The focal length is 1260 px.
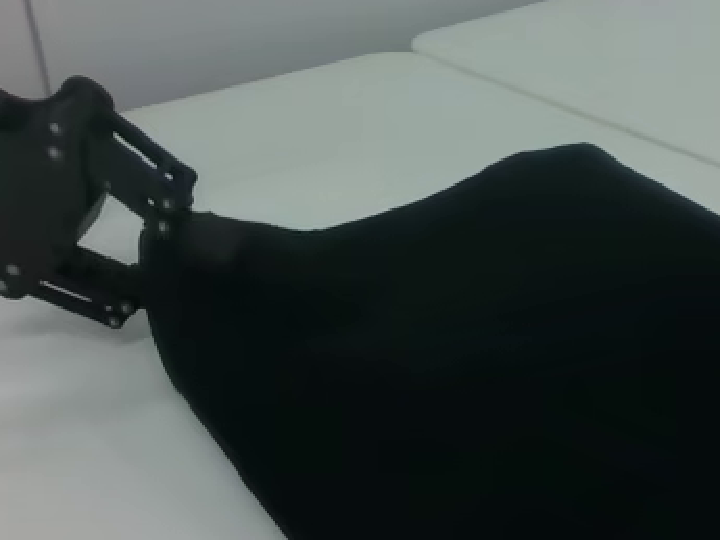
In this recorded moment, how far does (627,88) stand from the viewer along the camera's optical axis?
2.223ft

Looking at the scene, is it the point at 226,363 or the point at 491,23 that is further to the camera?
the point at 491,23

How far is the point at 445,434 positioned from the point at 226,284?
0.132m

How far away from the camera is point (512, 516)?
0.346 metres

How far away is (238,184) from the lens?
1.999 ft

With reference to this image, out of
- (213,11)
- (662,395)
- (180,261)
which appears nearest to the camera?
(662,395)

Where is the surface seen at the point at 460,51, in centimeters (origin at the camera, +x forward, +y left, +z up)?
(77.8, -6.2, 13.6)

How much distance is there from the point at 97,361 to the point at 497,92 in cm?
31.9

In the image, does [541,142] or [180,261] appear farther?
[541,142]

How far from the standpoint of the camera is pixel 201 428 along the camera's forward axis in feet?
1.362

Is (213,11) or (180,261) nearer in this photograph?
(180,261)

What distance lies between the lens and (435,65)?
75.7cm

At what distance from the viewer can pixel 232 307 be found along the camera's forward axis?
0.469m

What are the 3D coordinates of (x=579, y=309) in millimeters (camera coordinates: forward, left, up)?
(447, -78, -14)

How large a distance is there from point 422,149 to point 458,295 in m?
0.176

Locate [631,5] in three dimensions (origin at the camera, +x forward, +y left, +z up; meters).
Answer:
(0.835, -0.181, 0.177)

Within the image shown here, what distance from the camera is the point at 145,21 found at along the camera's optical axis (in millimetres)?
792

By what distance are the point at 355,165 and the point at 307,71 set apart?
0.176m

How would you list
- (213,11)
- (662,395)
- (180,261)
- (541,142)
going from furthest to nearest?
1. (213,11)
2. (541,142)
3. (180,261)
4. (662,395)

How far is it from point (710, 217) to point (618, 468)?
0.177 metres

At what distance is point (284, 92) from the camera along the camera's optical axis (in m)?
0.736

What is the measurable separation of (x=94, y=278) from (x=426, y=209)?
147 mm

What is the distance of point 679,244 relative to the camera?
19.04 inches
